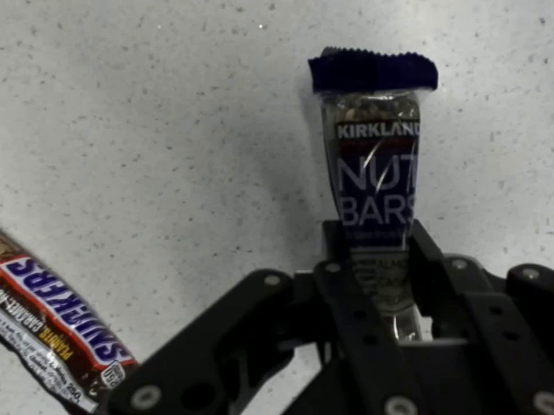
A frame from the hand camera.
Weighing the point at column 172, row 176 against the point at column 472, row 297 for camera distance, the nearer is the point at column 472, row 297.
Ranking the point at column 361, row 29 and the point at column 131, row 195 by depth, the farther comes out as the point at column 131, row 195.
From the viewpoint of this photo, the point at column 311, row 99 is 194 mm away.
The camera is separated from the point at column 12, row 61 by 210 mm.
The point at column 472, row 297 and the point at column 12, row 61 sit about 227 mm from each other.
